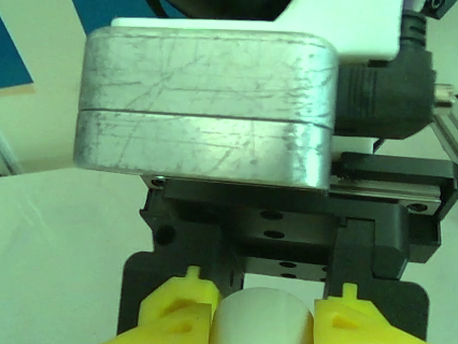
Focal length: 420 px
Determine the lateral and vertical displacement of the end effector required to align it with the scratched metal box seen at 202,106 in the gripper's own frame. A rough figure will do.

0.01 meters to the left and 0.05 meters up to line up with the scratched metal box seen at 202,106.

